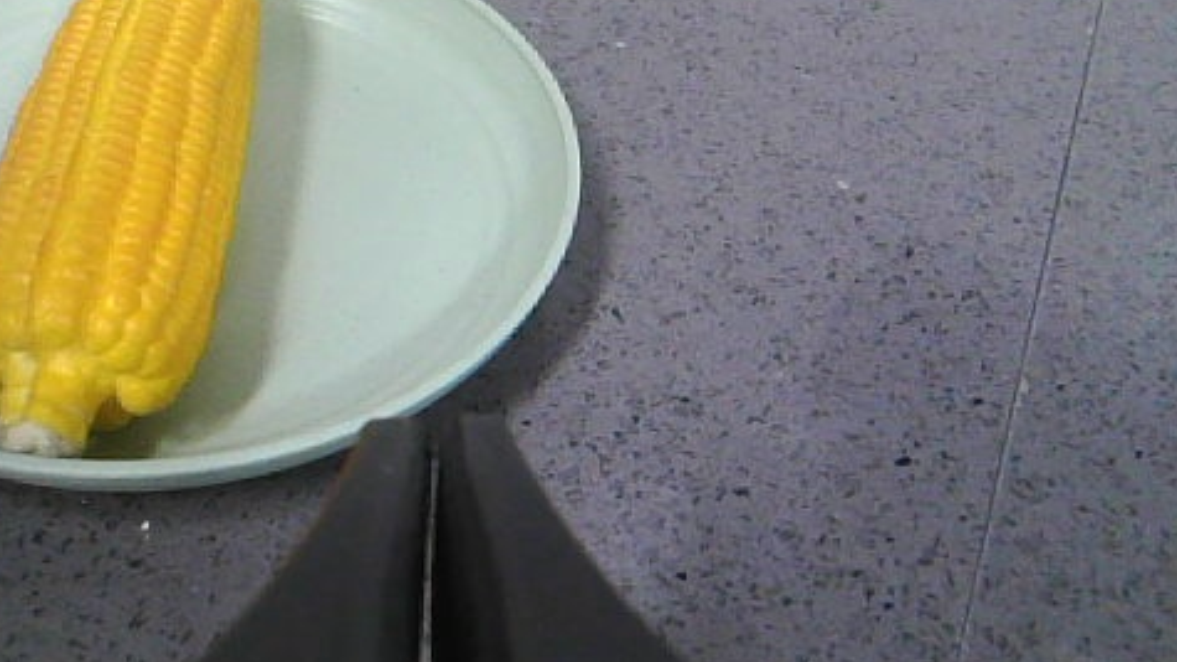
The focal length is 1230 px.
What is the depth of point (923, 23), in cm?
37.5
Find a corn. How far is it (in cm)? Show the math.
Position in the image: (87, 266)
Edge pixels: (12, 136), (238, 192)
Apparent size = √((238 − 12)² + (192 − 136)²) = 233 px
Physical size ≈ 4.7 cm
Distance from the camera = focal length × physical size / apparent size = 1230 × 4.7 / 233 = 24.8 cm
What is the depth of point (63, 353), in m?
0.221
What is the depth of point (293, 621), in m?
0.081
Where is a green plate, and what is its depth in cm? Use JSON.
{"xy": [415, 167], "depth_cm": 30.0}
